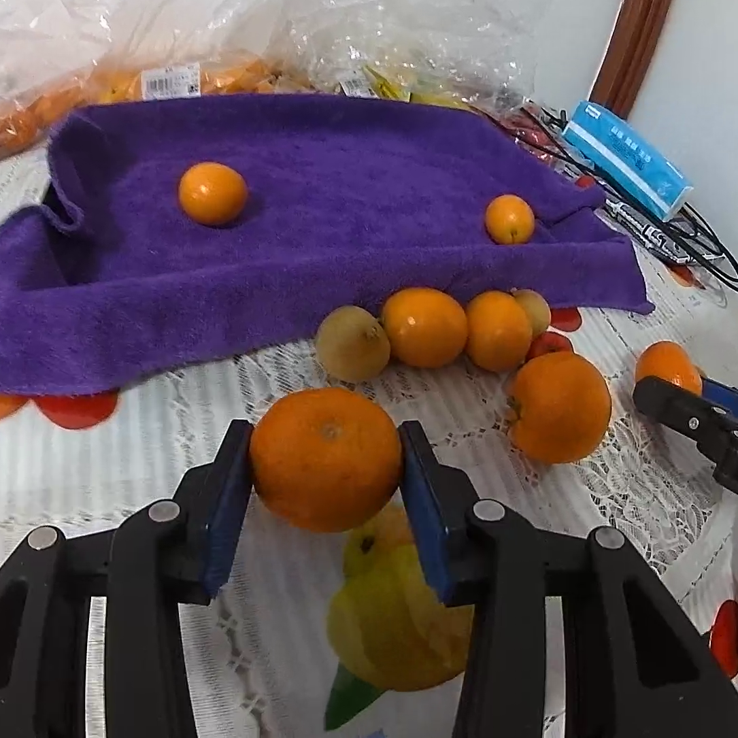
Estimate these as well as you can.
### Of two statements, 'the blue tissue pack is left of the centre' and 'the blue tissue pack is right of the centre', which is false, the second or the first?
the first

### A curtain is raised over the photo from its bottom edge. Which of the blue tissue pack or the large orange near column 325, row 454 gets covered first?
the large orange

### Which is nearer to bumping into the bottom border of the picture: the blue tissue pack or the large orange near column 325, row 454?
the large orange

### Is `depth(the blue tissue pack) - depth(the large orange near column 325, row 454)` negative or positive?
positive

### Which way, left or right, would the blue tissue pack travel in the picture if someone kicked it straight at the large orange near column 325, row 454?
left

